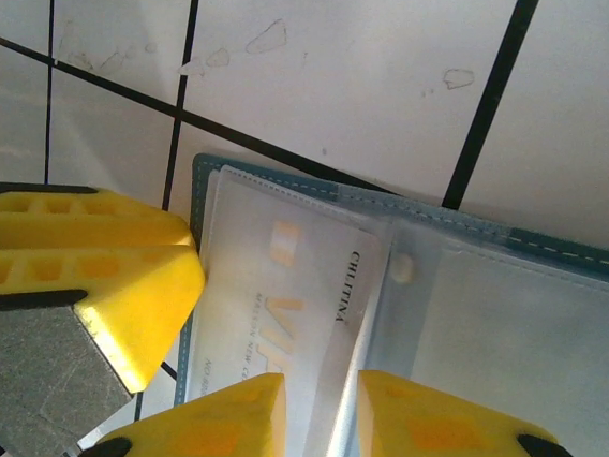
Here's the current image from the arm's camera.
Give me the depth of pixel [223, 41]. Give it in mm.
Pixel [223, 41] sits about 131 mm away.
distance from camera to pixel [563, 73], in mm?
Pixel [563, 73] sits about 78 mm away.
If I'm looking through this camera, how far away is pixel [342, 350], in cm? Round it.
The camera is 10 cm from pixel [342, 350].
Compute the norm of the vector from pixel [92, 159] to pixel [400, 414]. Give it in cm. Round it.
That's roughly 17 cm.
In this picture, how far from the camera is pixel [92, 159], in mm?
I'd estimate 188 mm.
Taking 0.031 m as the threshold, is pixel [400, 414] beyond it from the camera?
Yes
